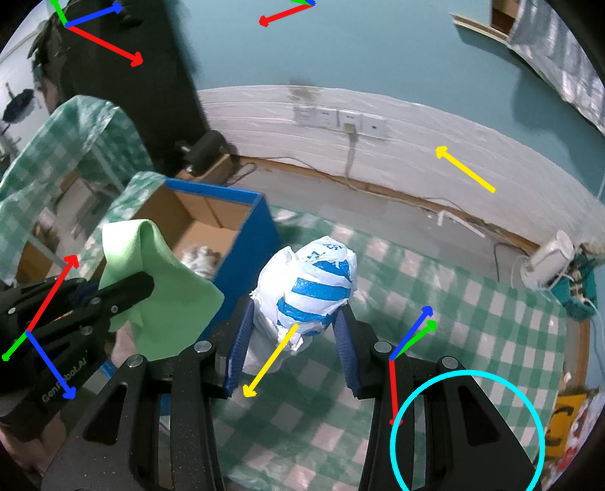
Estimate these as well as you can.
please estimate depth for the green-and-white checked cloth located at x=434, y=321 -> Roughly 0.279 metres
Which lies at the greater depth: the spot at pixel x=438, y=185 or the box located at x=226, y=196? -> The spot at pixel x=438, y=185
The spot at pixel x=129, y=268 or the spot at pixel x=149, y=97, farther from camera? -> The spot at pixel x=149, y=97
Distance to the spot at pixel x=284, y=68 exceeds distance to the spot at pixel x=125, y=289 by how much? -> Roughly 0.511 metres
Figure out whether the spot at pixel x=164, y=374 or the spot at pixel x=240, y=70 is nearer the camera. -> The spot at pixel x=164, y=374
